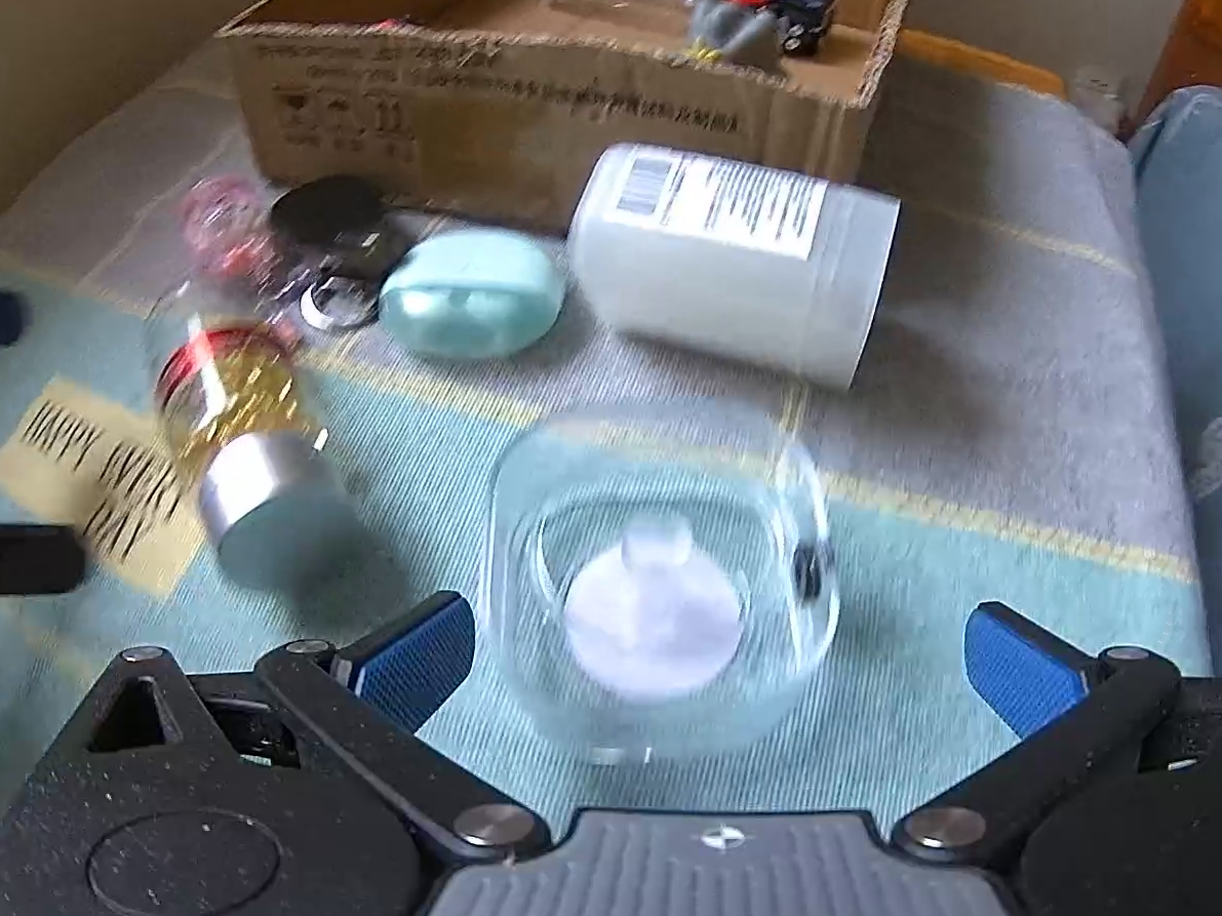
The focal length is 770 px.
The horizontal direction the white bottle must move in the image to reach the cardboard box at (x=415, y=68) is left.
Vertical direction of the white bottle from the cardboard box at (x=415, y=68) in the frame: down
